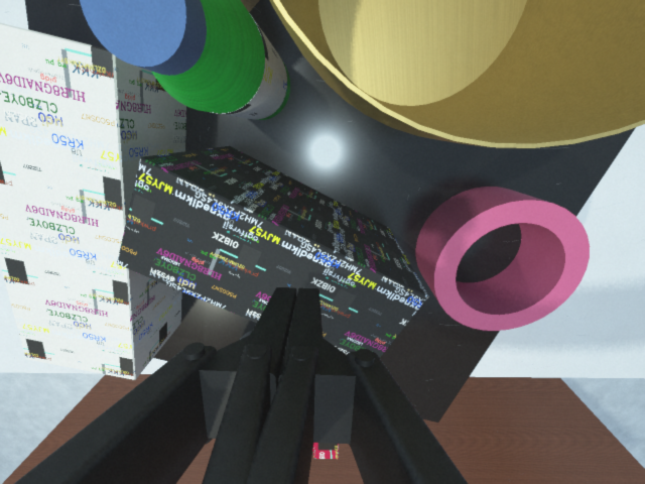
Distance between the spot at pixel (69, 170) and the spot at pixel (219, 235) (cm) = 11
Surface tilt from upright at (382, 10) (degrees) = 90
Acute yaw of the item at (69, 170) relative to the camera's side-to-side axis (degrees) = 77
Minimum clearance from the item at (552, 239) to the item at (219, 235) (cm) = 3
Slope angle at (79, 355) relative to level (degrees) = 0
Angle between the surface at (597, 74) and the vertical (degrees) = 6
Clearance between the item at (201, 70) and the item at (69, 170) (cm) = 3
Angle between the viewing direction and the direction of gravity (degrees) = 22
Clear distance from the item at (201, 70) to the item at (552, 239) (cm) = 15
